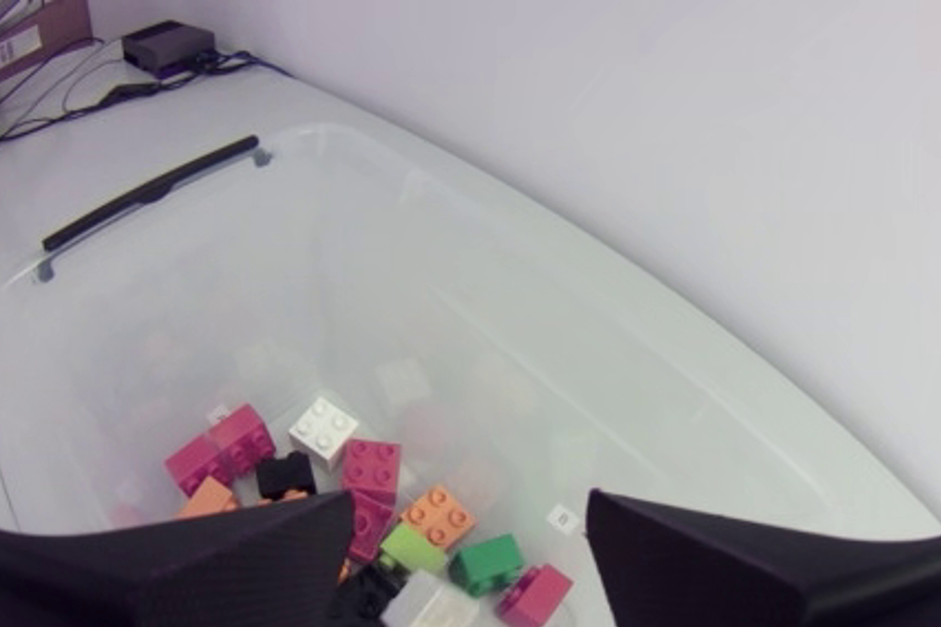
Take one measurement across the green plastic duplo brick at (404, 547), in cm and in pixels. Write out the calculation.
Physical size ≈ 3.1 cm
Edges: (380, 545), (440, 550)
Size in pixels = √((440 − 380)² + (550 − 545)²) = 60 px
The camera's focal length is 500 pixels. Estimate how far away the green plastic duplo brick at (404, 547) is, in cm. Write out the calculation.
Distance = focal length × physical size / size in pixels = 500 × 3.1 / 60 = 25.8 cm
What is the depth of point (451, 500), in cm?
27.9
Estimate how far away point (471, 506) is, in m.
0.278
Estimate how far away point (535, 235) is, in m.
0.473
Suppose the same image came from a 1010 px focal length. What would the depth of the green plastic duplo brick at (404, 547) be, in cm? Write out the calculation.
Distance = focal length × physical size / size in pixels = 1010 × 3.1 / 60 = 52.2 cm
